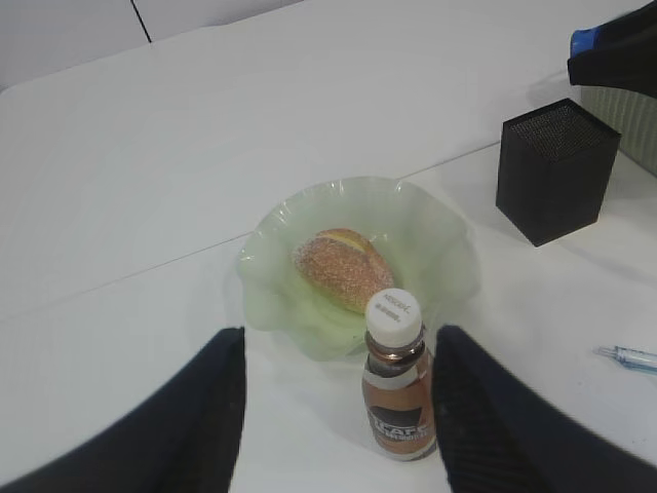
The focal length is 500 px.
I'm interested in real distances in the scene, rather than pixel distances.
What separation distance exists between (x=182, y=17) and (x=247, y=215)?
0.566 m

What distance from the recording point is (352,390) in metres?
0.434

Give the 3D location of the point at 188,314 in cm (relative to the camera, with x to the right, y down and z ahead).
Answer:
(-14.6, 8.7, 52.2)

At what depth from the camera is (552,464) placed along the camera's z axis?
0.220 ft

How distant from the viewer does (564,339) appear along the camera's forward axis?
43.2 centimetres

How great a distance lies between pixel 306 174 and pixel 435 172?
16.2cm

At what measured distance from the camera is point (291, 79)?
809 mm

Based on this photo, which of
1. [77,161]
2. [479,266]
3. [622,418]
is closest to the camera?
[622,418]

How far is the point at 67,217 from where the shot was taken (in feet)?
2.192

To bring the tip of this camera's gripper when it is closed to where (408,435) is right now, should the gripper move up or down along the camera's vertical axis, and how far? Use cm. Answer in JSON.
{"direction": "down", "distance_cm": 10.9}

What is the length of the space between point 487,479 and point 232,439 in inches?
2.02

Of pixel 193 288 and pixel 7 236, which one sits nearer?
pixel 193 288

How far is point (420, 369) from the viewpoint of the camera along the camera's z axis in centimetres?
31.1

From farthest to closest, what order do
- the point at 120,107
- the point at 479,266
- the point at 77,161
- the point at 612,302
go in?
the point at 120,107, the point at 77,161, the point at 479,266, the point at 612,302

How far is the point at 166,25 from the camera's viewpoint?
0.978 meters

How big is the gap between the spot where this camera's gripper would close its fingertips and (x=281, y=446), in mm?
327

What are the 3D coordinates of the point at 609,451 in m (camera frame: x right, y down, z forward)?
(0.039, 0.031, 0.072)

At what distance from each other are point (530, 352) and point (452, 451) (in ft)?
1.183

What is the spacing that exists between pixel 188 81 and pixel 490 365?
855 millimetres

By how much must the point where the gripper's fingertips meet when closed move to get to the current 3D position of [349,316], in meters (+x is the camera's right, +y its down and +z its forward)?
(0.016, 0.050, 0.357)

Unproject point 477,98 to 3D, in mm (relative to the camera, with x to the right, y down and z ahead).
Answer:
(202, -180, 692)

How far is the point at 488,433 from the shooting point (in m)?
0.085

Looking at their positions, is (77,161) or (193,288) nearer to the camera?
(193,288)

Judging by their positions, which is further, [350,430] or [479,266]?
[479,266]

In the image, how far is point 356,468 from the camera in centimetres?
39.0

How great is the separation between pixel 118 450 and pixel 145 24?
104.0cm

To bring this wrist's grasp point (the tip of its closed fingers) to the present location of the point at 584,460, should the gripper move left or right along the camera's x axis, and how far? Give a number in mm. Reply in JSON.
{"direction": "right", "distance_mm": 32}
